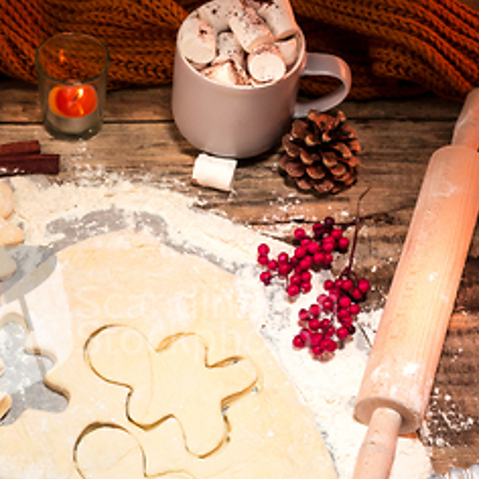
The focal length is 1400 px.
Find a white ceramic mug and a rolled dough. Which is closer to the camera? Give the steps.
White ceramic mug: at (250, 104), depth ~ 112.6 cm
Rolled dough: at (159, 447), depth ~ 101.6 cm
Depths: 101.6 < 112.6
Closer: rolled dough
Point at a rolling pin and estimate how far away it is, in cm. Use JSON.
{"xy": [419, 305], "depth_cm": 104.4}
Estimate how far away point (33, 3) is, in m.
1.22
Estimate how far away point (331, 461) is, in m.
1.02
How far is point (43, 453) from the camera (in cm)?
101.6
